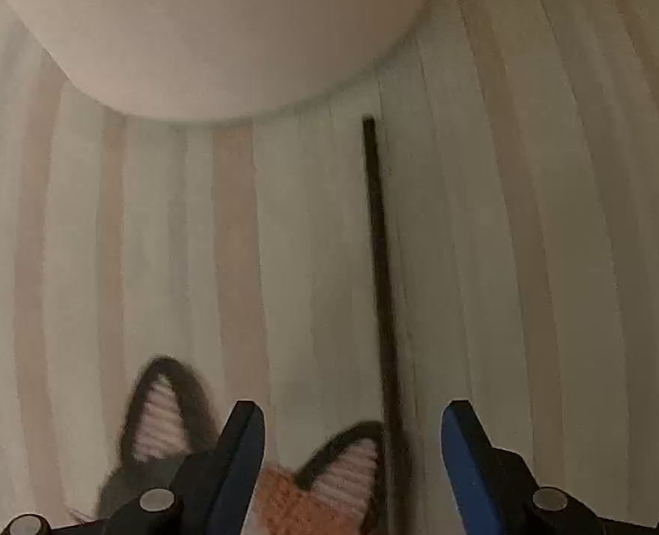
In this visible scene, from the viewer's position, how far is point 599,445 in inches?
4.90

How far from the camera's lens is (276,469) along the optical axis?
0.416 feet

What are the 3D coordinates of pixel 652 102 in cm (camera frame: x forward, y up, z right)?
(14.9, 7.2, 13.4)

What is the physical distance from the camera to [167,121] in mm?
141

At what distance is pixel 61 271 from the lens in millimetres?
132

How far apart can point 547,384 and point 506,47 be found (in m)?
0.123

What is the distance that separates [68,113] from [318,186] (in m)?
0.097

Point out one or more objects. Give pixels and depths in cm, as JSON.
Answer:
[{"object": "striped mat", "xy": [611, 230], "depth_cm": 13.8}, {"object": "dark chopstick", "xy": [382, 351], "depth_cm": 13.2}]

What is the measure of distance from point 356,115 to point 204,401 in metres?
0.101

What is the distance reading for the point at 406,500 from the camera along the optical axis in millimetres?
125

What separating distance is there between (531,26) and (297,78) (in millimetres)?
100

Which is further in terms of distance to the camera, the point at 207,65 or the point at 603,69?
the point at 603,69

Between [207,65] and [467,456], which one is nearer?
[467,456]

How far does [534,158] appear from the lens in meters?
0.143

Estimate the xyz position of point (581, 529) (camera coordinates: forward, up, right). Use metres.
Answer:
(0.060, -0.044, 0.042)

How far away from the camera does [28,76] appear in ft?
0.475

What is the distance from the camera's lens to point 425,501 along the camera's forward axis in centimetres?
12.5
